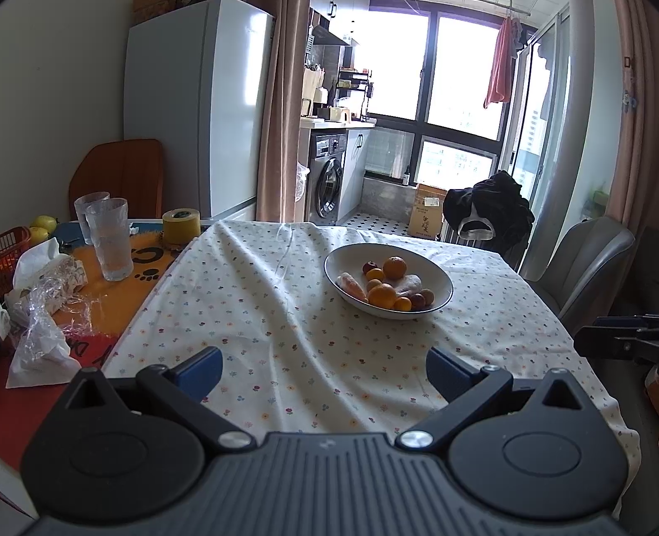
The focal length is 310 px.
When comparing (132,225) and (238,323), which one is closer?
(238,323)

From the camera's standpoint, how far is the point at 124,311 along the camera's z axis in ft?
1.225

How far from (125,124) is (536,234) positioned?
199.3cm

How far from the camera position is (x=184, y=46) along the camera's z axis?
0.817m

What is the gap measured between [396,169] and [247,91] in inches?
84.98

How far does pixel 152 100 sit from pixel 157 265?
892mm

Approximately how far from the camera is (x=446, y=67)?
2.268m

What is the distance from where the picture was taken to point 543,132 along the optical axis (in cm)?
131.1

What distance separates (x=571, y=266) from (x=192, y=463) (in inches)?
59.53

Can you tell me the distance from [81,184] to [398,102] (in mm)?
2716

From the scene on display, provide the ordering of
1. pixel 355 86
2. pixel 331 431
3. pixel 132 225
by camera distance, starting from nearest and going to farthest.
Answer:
pixel 331 431 → pixel 132 225 → pixel 355 86

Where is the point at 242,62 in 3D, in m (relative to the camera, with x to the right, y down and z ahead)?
(-0.328, -0.784, 0.959)

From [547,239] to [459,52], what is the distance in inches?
80.70

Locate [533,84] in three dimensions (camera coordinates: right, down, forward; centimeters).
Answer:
(152.8, -138.3, 163.7)

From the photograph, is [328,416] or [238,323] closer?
[328,416]

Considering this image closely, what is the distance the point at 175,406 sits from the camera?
0.067m

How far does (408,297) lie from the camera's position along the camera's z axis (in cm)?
46.0

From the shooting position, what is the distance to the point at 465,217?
52.58 inches

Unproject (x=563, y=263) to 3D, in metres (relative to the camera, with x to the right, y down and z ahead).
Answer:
(1.074, -0.027, 1.129)

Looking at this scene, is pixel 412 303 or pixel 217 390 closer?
pixel 217 390

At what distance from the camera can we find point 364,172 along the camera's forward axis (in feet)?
9.765

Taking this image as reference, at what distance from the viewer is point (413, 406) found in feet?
0.993

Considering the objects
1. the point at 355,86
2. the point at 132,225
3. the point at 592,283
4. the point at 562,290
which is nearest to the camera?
the point at 132,225
